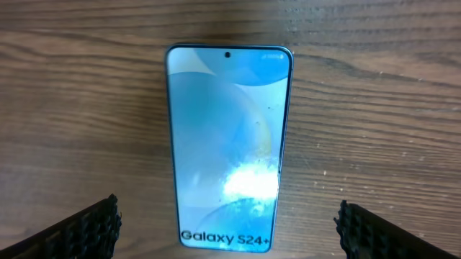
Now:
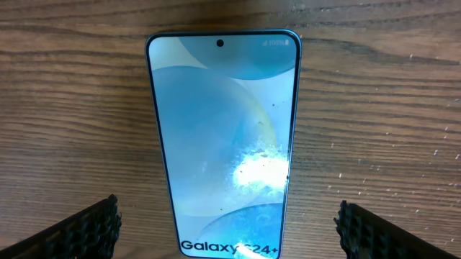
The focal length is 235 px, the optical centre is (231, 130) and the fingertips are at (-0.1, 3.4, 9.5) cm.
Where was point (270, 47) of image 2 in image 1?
[268, 60]
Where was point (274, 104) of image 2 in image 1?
[269, 107]
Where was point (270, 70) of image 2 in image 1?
[267, 79]
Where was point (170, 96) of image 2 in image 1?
[183, 97]
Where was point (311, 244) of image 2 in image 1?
[299, 237]
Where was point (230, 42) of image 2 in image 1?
[235, 54]
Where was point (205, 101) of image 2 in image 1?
[212, 103]
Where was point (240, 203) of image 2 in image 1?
[237, 195]
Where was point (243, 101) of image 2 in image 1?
[244, 104]
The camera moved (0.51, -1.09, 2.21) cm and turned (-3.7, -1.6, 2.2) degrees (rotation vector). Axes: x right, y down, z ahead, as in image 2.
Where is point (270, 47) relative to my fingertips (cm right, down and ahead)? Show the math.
Match in image 1: (268, 60)
Lens distortion: small
With the camera's turn undone = (268, 60) rotated by (3.7, 1.6, -2.2) degrees = (273, 41)
Disparity in y = 41 − 47 = -6 px, too small to triangulate
Estimated depth ≈ 10.7 cm
Right of the camera = (x − centre x) × depth ÷ focal length = (270 − 231) × 10.7 ÷ 235 = 1.8 cm
Down from the camera = (y − centre y) × depth ÷ focal length = (47 − 130) × 10.7 ÷ 235 = -3.8 cm
Offset = (right, down, depth) − fingertips = (1.8, -3.8, 10.7) − (-0.1, 3.4, 9.5) = (1.9, -7.2, 1.2) cm
Between the fingers? no
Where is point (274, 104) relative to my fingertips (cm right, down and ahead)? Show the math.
Match in image 1: (269, 107)
Lens distortion: small
With the camera's turn undone = (269, 107) rotated by (3.7, 1.6, -2.2) degrees = (275, 90)
Disparity in y = 90 − 104 = -14 px
Pixels from centre = 90 − 130 = -40 px
Depth = (focal length × move down − pixels from centre × move ahead) ÷ disparity = (235 × (-1.09) − (-40) × 2.21) ÷ (-14) = (-256.15 − (-88.4)) ÷ (-14) = -167.75 ÷ (-14) = 12.0 cm
Right of the camera = (x − centre x) × depth ÷ focal length = (274 − 231) × 12.0 ÷ 235 = 2.2 cm
Down from the camera = (y − centre y) × depth ÷ focal length = (104 − 130) × 12.0 ÷ 235 = -1.3 cm
Offset = (right, down, depth) − fingertips = (2.2, -1.3, 12.0) − (-0.1, 3.4, 9.5) = (2.3, -4.7, 2.5) cm
Between the fingers? no
